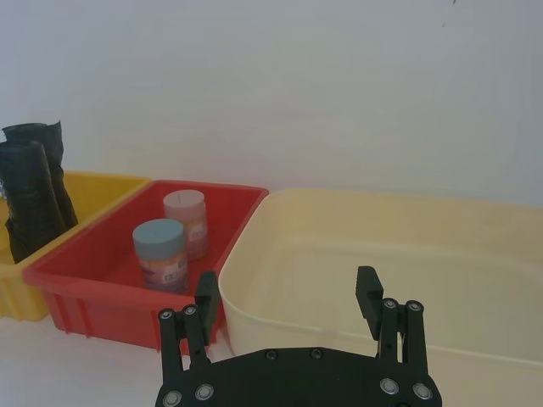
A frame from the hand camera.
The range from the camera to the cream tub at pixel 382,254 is 43.4 cm.
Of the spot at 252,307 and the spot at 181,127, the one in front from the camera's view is the spot at 252,307.
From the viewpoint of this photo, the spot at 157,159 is 53.3 cm away.
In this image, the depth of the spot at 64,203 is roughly 39.4 cm.
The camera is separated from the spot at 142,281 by 38.4 cm.
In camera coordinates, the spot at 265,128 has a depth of 47.7 cm.
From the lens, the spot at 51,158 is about 36.1 cm away.
